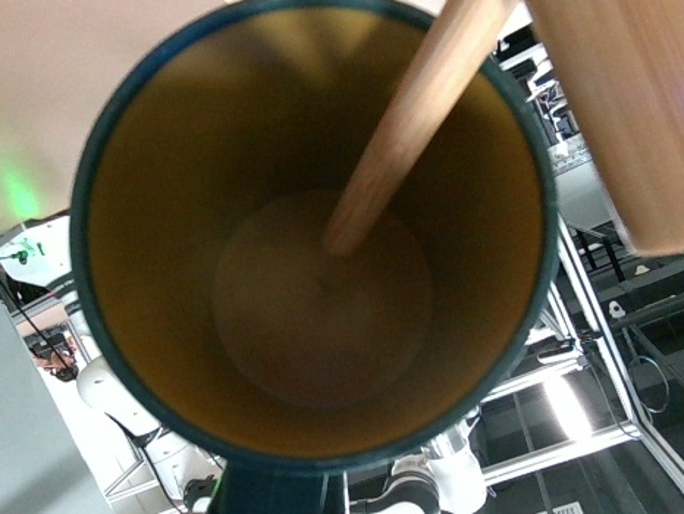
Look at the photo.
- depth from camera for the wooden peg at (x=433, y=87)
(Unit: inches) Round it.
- It's roughly 4 inches from the lens.
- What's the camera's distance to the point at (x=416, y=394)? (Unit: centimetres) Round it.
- The camera is 13 centimetres from the point at (x=416, y=394).
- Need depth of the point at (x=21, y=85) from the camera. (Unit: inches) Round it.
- The point at (x=21, y=85) sits about 22 inches away.
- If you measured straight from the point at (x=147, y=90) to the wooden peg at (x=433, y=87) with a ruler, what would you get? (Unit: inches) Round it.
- Close to 2 inches.
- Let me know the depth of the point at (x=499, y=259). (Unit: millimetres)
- 124 millimetres, roughly.
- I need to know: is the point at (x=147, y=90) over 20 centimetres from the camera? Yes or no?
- no
